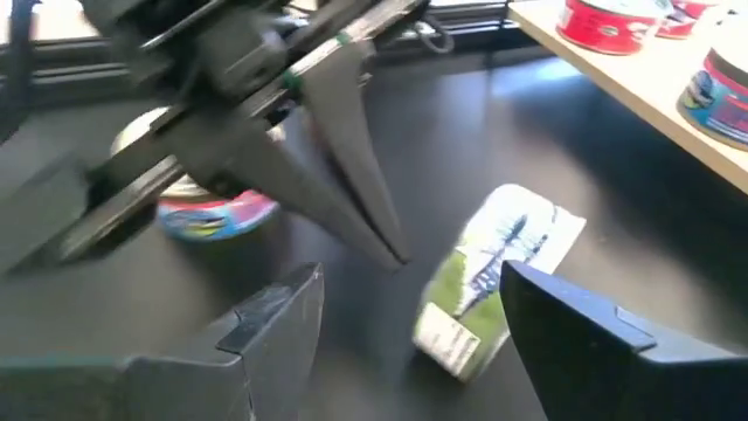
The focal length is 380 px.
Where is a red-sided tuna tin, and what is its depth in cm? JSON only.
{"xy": [713, 103], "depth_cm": 24.3}
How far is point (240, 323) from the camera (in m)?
0.068
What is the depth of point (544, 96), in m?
0.363
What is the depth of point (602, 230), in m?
0.252
